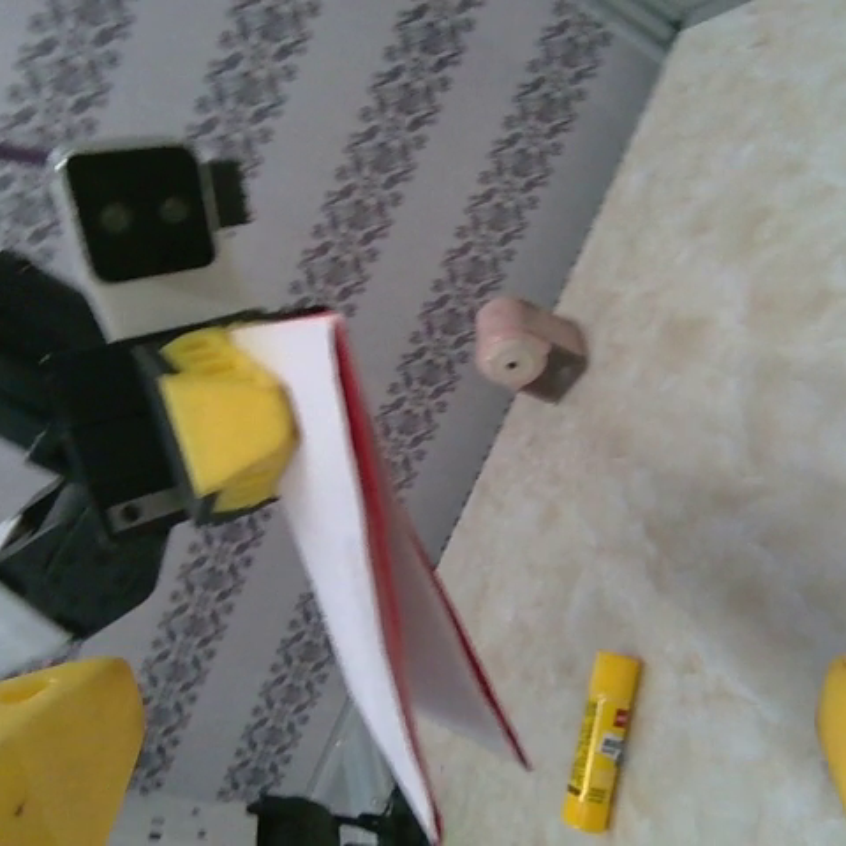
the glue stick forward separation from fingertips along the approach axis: 8.4 inches
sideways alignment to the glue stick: 2.9 inches right
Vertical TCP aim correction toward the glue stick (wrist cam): down
